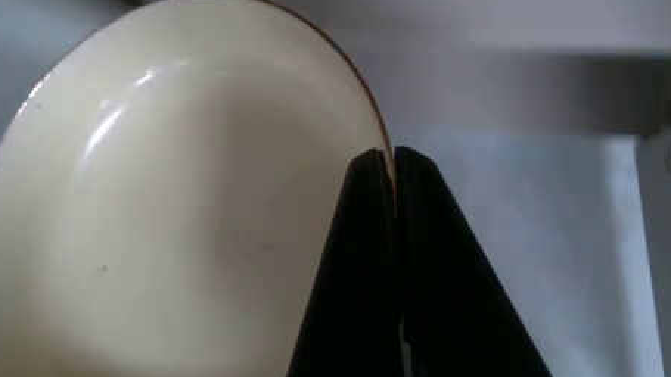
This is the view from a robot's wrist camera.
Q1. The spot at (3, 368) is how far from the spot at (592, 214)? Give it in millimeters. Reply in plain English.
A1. Measured in 3D, the distance from the spot at (592, 214) to the spot at (3, 368) is 605 mm.

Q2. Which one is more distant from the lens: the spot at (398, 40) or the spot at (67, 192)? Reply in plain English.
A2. Between the spot at (398, 40) and the spot at (67, 192), the object deeper in the scene is the spot at (398, 40).

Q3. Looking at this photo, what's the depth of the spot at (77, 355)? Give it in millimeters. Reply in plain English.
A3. The spot at (77, 355) is at a depth of 179 mm.

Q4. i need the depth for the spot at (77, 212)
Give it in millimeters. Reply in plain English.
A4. The z-distance from the camera to the spot at (77, 212) is 190 mm.

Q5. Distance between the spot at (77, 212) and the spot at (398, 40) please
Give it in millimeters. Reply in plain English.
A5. The direct distance between the spot at (77, 212) and the spot at (398, 40) works out to 215 mm.

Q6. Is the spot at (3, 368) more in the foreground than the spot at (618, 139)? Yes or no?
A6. yes

